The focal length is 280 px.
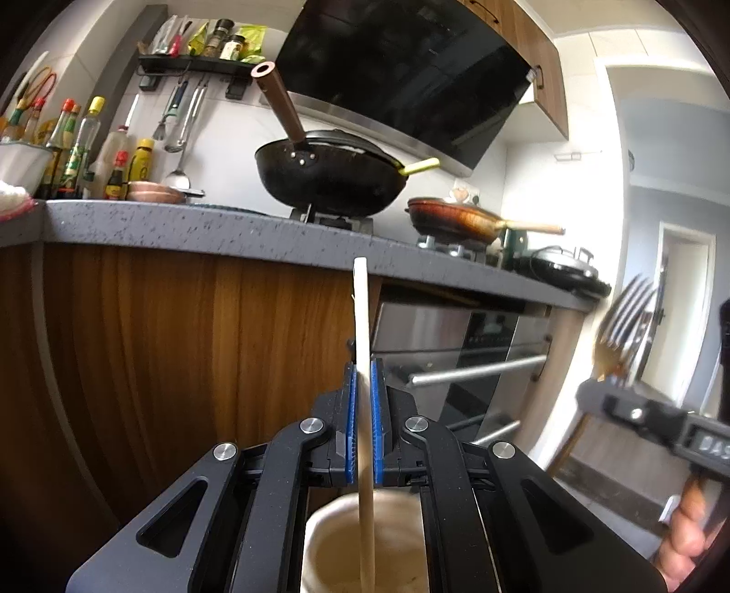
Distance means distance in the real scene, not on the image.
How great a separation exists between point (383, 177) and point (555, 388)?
102.3 cm

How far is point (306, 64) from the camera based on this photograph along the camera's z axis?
59.5 cm

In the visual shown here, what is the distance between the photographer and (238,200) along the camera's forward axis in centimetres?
75.0

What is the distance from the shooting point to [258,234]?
0.264m

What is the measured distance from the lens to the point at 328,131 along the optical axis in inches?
19.32

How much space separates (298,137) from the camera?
391 millimetres

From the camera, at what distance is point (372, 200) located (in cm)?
57.5

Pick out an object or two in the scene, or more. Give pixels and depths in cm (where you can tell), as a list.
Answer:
- pale wooden chopstick (361, 319): 14.0 cm
- frying pan (456, 224): 73.5 cm
- grey countertop (182, 224): 22.3 cm
- black wok (329, 178): 48.3 cm
- cream ceramic holder (332, 548)
- fork (615, 332)

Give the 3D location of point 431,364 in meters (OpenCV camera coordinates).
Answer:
(0.115, 0.110, 0.474)

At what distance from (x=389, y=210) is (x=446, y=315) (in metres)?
0.658

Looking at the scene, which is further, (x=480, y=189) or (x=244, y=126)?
(x=480, y=189)

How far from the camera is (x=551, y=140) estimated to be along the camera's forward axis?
99.5 cm

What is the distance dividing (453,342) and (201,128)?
891 mm

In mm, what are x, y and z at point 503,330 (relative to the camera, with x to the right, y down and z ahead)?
(305, 65, 569)

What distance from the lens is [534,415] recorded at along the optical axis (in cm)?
84.6

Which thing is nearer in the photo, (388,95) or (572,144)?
(388,95)

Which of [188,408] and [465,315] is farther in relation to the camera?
[465,315]

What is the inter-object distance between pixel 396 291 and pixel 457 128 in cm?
85.9
